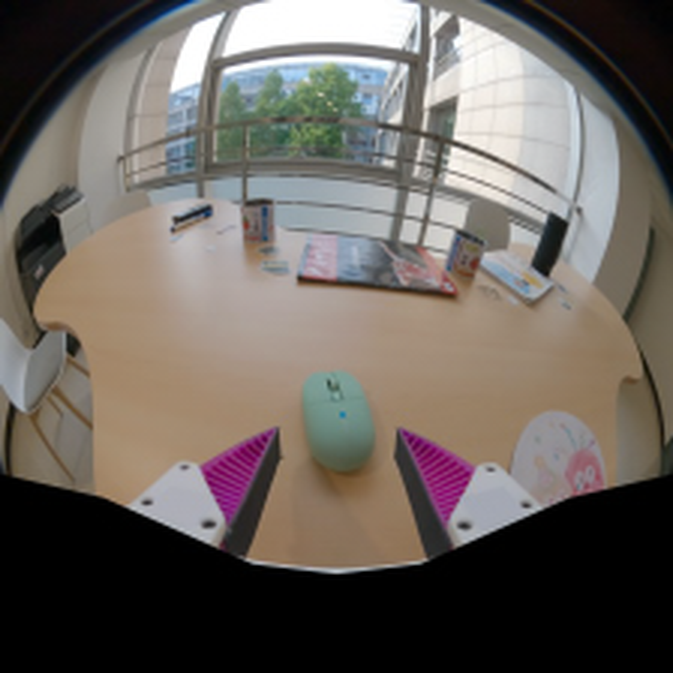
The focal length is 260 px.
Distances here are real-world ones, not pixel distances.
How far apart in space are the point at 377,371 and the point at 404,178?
171.8cm

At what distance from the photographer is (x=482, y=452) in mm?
217

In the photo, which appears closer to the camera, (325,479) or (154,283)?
(325,479)

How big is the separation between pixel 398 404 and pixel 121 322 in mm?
406

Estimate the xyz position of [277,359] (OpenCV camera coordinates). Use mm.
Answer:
(-66, 26, 287)

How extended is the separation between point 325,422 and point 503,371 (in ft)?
0.845

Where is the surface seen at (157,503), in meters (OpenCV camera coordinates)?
(-0.066, 0.061, 0.062)

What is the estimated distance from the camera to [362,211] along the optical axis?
171.1cm

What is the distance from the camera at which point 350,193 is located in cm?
164.1

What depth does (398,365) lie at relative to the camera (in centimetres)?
29.8

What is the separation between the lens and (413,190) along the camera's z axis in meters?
1.565

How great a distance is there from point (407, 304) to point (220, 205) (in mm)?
722

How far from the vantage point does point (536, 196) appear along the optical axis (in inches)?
54.88

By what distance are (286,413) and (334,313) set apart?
0.533ft

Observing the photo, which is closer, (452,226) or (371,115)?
(371,115)

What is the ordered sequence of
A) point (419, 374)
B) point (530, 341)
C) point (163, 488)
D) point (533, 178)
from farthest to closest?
point (533, 178) > point (530, 341) > point (419, 374) > point (163, 488)

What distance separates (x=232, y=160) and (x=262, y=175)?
1.026 ft

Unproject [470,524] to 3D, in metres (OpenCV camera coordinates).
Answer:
(0.044, 0.063, 0.061)

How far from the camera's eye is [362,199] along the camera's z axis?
1.662 meters

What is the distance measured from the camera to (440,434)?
23.3 cm

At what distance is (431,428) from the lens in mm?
238

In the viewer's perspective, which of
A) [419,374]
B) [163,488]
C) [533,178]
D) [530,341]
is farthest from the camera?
[533,178]

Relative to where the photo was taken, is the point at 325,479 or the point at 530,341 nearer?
the point at 325,479
